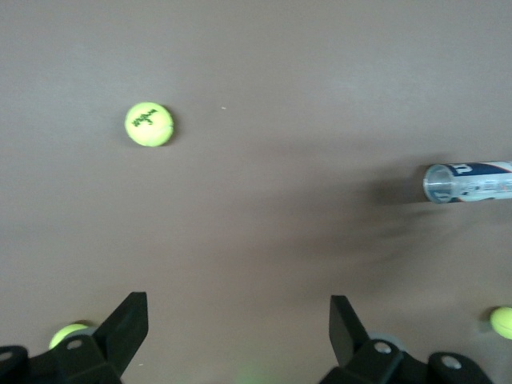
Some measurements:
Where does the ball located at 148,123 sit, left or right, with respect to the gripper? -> Left.
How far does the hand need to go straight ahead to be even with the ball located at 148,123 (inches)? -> 12.2in.
